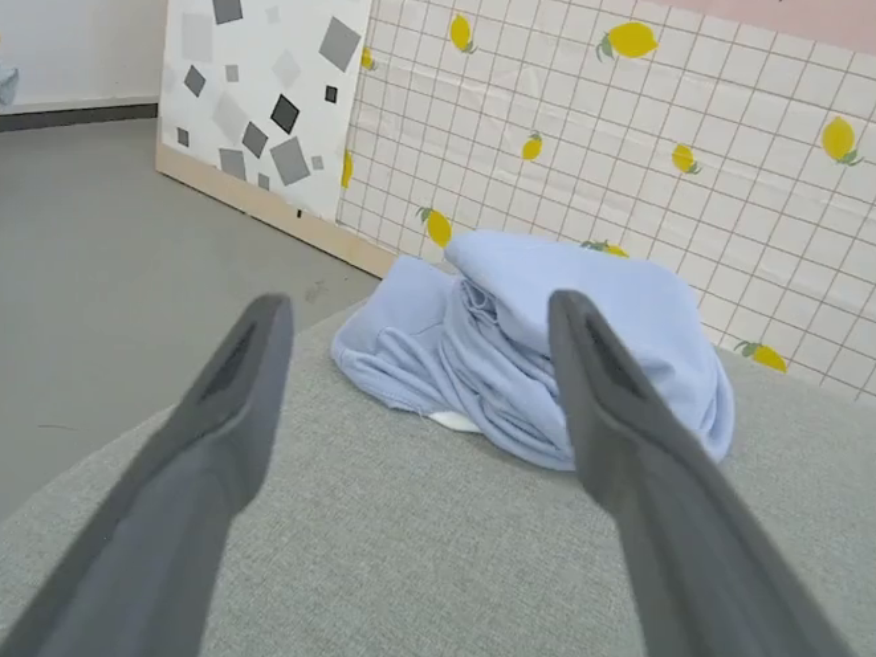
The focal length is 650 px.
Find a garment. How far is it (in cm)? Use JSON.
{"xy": [440, 346], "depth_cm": 39.0}
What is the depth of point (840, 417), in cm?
46.8
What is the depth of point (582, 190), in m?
1.089
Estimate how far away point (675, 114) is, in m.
0.982
